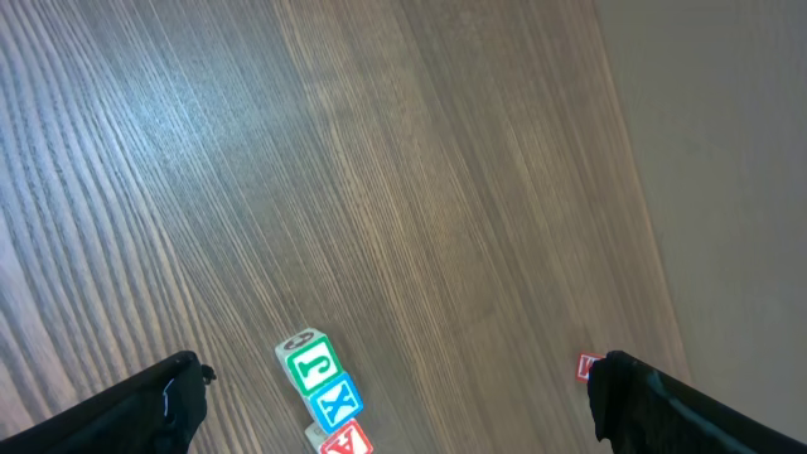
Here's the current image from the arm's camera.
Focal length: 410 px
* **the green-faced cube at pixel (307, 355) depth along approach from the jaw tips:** 0.125m.
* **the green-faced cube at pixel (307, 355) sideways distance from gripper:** Left 0.060m.
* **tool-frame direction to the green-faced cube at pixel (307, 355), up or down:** Down.
